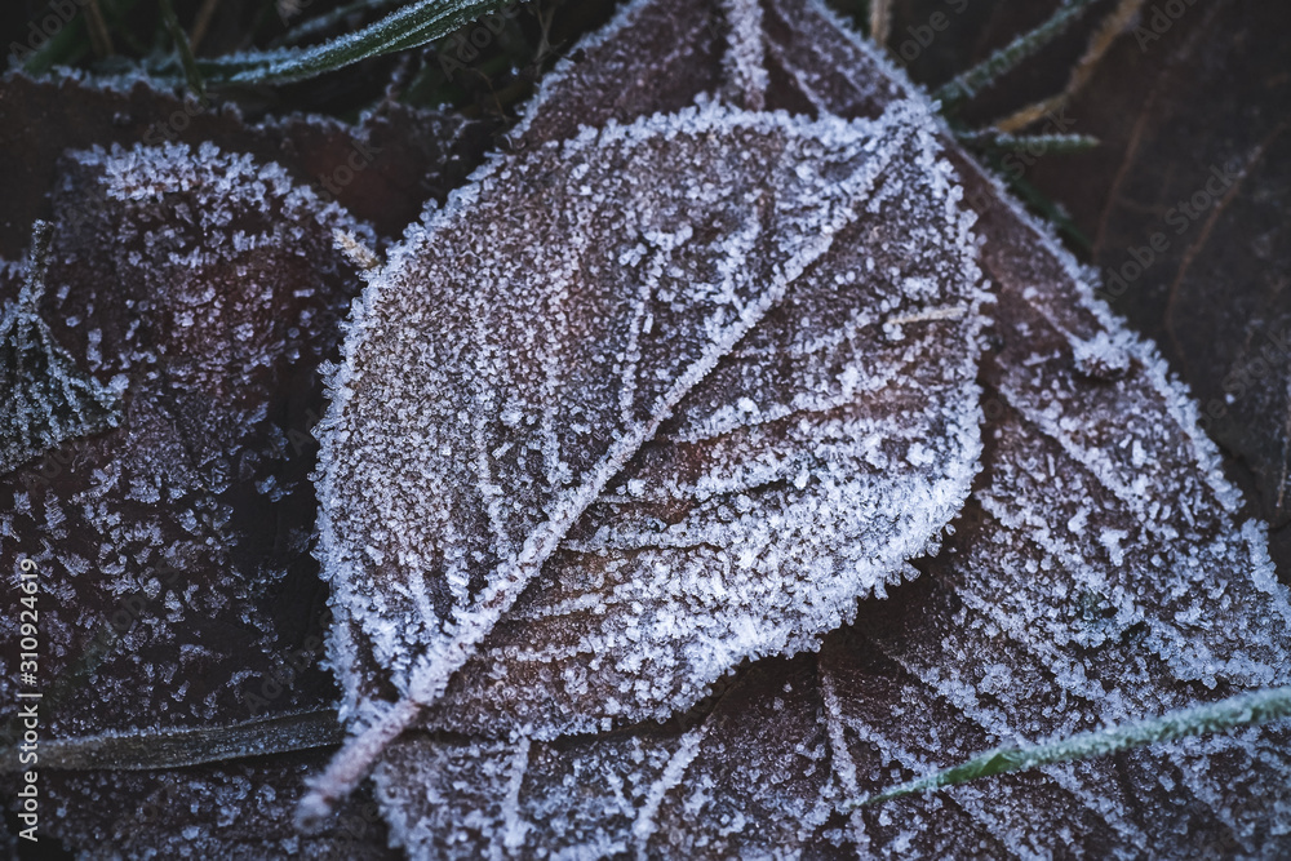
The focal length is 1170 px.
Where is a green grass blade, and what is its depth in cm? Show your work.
Position in the image: (1029, 142)
Endpoints: (955, 137), (1097, 145)
Apparent size = sqrt((1097 - 955)**2 + (145 - 137)**2) = 142 px
Physical size ~ 1.1 cm
Depth = focal length * physical size / apparent size = 1170 * 1.1 / 142 = 9.1 cm
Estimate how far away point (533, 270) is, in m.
0.074
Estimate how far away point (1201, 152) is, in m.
0.092
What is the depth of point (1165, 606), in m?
0.075
